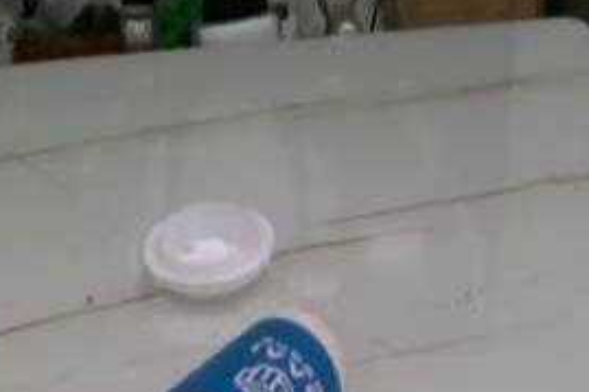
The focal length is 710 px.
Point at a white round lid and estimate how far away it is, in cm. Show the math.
Pixel: (211, 244)
Edge pixels: (143, 250), (272, 250)
Apparent size = 272 − 143 = 129 px
True size ≈ 9.4 cm
Depth = focal length × true size / apparent size = 710 × 9.4 / 129 = 51.7 cm
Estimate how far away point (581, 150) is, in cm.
60.1
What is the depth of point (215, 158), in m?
0.665
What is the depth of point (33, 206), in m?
0.626
